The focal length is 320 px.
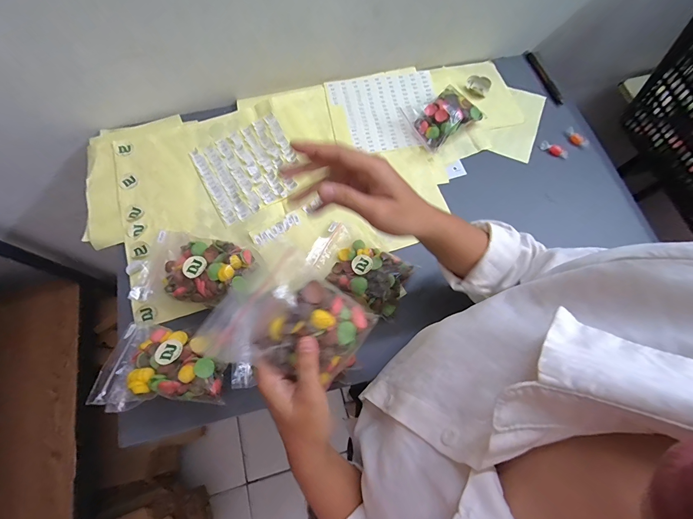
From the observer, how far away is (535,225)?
22.33 inches

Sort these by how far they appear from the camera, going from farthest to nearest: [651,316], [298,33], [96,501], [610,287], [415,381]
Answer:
[96,501] → [298,33] → [415,381] → [610,287] → [651,316]

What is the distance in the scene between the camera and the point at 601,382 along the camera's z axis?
0.145 meters

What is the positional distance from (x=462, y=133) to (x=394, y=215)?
371mm

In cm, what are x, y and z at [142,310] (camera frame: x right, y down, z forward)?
(-28.3, 7.1, 43.6)

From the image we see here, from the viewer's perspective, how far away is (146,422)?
41.5 cm

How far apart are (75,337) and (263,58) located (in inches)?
34.55

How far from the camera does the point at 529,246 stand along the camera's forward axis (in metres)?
0.338

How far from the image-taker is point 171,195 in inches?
19.65

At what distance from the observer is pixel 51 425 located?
0.771m

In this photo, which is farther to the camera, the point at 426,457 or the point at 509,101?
the point at 509,101

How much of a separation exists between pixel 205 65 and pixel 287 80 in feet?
0.426

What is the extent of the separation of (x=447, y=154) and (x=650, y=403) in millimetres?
463

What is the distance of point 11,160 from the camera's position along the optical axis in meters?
0.667

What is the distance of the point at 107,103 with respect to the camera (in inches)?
19.89

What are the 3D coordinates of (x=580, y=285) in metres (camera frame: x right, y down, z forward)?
(0.164, 0.018, 0.221)

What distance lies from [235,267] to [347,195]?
20.3cm

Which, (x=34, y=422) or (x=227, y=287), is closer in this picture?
(x=227, y=287)

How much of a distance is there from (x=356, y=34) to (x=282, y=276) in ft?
1.323

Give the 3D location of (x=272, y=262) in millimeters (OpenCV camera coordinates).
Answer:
(-107, 4, 451)

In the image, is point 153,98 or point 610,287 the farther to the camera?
point 153,98

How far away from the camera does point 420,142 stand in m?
0.524

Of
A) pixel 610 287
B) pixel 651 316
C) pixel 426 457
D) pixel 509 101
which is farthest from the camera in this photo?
pixel 509 101
